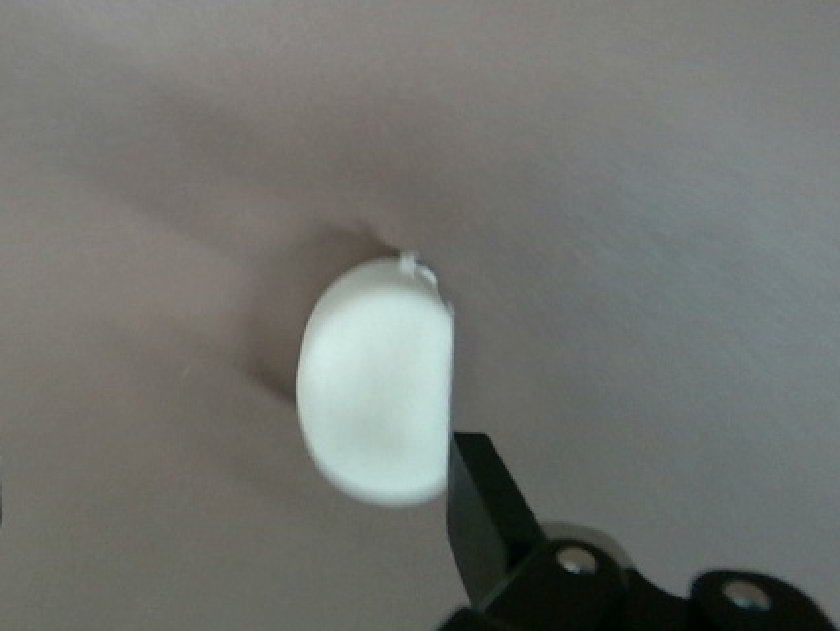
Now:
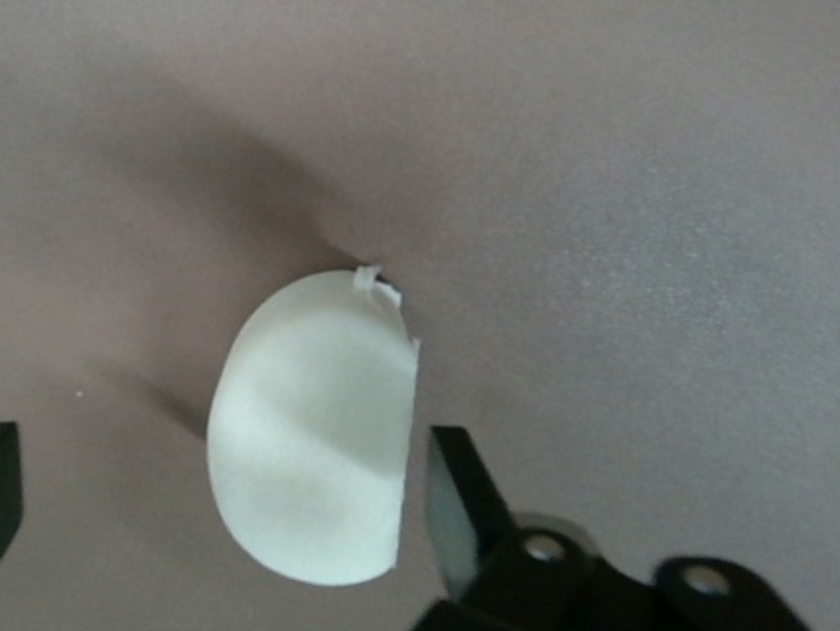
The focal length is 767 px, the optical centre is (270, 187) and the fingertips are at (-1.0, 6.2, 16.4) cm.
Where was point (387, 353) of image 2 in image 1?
[429, 323]
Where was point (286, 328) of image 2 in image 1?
[345, 300]
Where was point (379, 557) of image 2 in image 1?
[435, 477]
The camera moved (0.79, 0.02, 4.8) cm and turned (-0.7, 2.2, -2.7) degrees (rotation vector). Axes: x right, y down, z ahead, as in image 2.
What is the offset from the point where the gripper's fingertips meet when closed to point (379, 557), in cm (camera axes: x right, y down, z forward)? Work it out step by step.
In image 1: (435, 477)
Lens distortion: small
Without the rotation = (435, 477) rotated by (0.7, -2.2, 2.7) degrees = (390, 471)
Disparity in y = 471 - 557 = -86 px
Pixels from centre = 471 - 187 = 284 px
Depth = (focal length * move down - pixels from centre * move ahead) / disparity = (767 * 0.02 - 284 * 4.8) / (-86) = (15.34 - 1363.2) / (-86) = -1347.86 / (-86) = 15.7 cm
Right of the camera = (x - centre x) * depth / focal length = (379 - 270) * 15.7 / 767 = 2.2 cm
Down from the camera = (y - centre y) * depth / focal length = (557 - 187) * 15.7 / 767 = 7.6 cm
Offset = (right, down, depth) - fingertips = (2.2, 7.6, 15.7) - (-1.0, 6.2, 16.4) = (3.2, 1.4, -0.7) cm
Is that point where the fingertips would close? maybe
